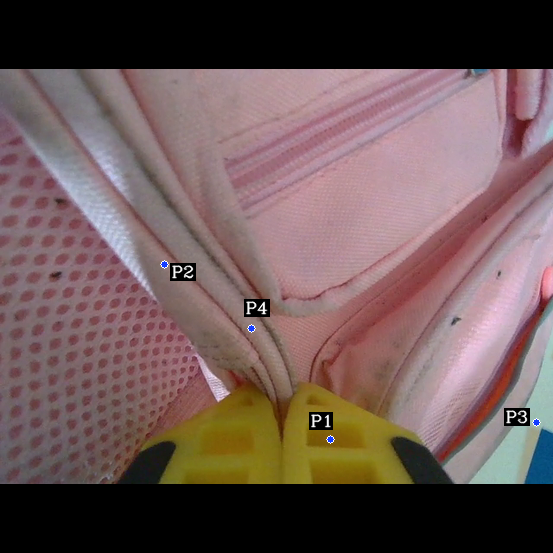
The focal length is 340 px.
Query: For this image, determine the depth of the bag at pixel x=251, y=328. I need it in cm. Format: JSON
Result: {"result_cm": 7.6}
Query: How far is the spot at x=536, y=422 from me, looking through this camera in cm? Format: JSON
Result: {"result_cm": 53.7}
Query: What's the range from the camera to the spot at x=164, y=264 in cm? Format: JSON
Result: {"result_cm": 6.6}
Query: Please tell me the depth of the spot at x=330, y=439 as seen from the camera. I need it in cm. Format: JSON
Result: {"result_cm": 7.1}
